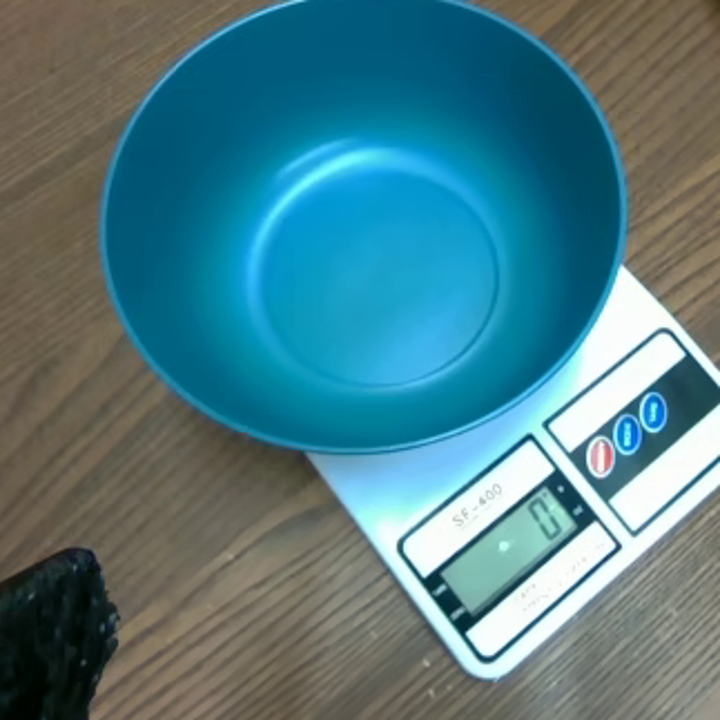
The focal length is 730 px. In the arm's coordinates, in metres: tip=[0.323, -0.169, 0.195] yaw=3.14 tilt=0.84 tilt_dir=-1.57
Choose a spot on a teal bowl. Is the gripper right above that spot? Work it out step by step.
Teal bowl: pixel (364, 212)
Spot straight below the gripper: (460, 615)
Offset right in the image ≈ -0.041 m
Offset up in the image ≈ 0.156 m
Image right, in the arm's axes = (cos(yaw), sin(yaw)) = (cos(3.14), sin(3.14)) = (-1.000, 0.002)
Image up, in the arm's axes = (-sin(yaw), cos(yaw)) = (-0.002, -1.000)
Move = offset right · image right + offset up · image up = -0.041 · (-1.000, 0.002) + 0.156 · (-0.002, -1.000) = (0.041, -0.156) m
Goal = tip + move = (0.323, -0.169) + (0.041, -0.156) = (0.364, -0.325) m
Distance to move = √(0.041² + (-0.156)²) = 0.161 m
Lined up (within 0.02 m)? 0.161 ≥ 0.02, so no
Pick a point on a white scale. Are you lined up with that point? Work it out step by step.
White scale: pixel (509, 513)
Spot straight below the gripper: (460, 615)
Offset right in the image ≈ 0.018 m
Offset up in the image ≈ 0.037 m
Image right, in the arm's axes = (cos(yaw), sin(yaw)) = (cos(3.14), sin(3.14)) = (-1.000, 0.002)
Image up, in the arm's axes = (-sin(yaw), cos(yaw)) = (-0.002, -1.000)
Move = offset right · image right + offset up · image up = 0.018 · (-1.000, 0.002) + 0.037 · (-0.002, -1.000) = (-0.018, -0.037) m
Goal = tip + move = (0.323, -0.169) + (-0.018, -0.037) = (0.305, -0.206) m
Distance to move = √((-0.018)² + (-0.037)²) = 0.041 m
Lined up (within 0.02 m)? 0.041 ≥ 0.02, so no
